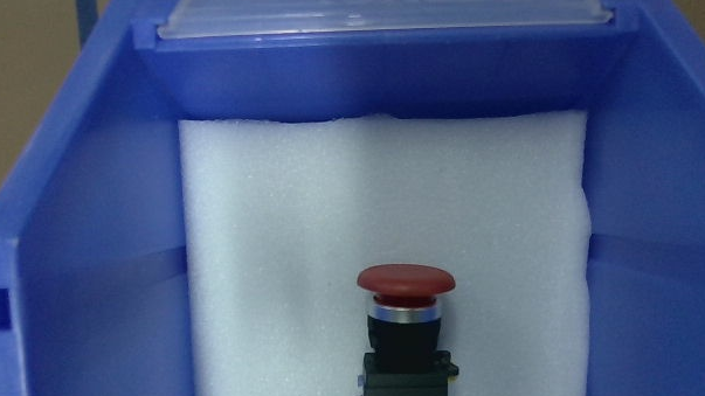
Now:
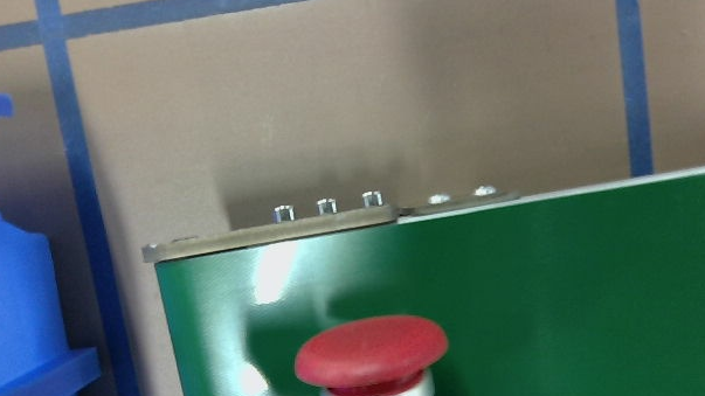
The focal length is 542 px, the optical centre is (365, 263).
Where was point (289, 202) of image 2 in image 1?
out of view
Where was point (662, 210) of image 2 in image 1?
out of view
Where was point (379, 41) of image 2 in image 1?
out of view
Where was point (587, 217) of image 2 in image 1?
out of view
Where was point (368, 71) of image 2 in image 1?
out of view
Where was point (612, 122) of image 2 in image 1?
out of view
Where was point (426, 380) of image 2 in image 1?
moved
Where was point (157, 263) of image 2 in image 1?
out of view
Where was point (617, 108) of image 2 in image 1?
out of view
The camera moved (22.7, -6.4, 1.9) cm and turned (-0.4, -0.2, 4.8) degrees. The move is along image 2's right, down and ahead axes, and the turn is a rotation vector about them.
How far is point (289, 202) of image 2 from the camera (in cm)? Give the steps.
Same point in image 1: out of view, so can't triangulate
Estimated depth ≈ 23.6 cm
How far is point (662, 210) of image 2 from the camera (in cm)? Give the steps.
Same point in image 1: out of view, so can't triangulate
Estimated depth ≈ 17.0 cm
